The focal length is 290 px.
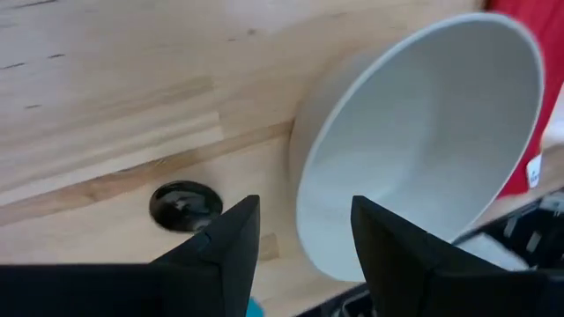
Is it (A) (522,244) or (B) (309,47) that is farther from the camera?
(A) (522,244)

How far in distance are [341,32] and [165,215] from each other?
0.153 metres

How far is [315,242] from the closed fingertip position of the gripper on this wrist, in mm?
78

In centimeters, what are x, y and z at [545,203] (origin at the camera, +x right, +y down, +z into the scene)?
(39.6, 6.5, 42.7)

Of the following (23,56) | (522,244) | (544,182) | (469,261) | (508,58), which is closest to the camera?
(469,261)

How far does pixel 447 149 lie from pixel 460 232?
2.58 inches

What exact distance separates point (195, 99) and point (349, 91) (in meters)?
0.086

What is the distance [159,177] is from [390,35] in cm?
17.5

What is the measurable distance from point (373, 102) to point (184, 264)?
17.8cm

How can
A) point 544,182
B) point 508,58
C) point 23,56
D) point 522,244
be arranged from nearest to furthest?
point 23,56 < point 508,58 < point 544,182 < point 522,244

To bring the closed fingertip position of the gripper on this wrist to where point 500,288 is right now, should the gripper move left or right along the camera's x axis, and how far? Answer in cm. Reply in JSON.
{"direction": "right", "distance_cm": 2.1}

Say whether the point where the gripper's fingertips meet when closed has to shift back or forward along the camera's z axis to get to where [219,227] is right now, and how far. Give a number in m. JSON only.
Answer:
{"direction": "back", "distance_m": 0.033}

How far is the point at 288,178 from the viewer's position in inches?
8.42

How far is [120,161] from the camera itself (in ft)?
0.527

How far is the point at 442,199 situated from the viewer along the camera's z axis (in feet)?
0.750

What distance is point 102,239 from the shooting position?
0.592ft

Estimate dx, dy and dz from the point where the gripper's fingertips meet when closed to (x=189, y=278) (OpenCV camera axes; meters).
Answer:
(-0.026, 0.000, -0.063)

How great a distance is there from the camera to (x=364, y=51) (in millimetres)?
179

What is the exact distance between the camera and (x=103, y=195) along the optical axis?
0.167 m

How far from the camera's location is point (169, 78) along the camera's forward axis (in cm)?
14.9

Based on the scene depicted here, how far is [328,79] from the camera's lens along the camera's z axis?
172mm

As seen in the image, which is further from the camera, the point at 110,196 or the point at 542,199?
the point at 542,199

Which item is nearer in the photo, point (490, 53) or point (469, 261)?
point (469, 261)

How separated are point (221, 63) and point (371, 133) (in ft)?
0.401

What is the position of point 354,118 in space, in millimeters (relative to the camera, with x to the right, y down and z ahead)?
(50, -30, 204)

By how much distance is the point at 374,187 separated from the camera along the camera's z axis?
0.797 feet

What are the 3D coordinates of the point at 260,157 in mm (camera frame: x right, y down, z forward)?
(-16, -3, 196)
